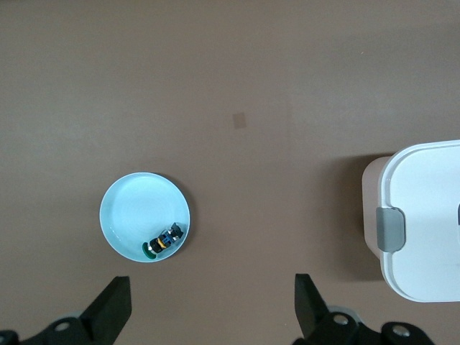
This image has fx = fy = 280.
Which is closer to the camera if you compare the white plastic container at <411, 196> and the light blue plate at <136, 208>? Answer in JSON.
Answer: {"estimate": "white plastic container"}
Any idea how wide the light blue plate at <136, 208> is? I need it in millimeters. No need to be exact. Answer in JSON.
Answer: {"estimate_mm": 185}
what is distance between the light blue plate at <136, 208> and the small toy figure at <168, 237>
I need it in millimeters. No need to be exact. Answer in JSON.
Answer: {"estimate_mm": 98}
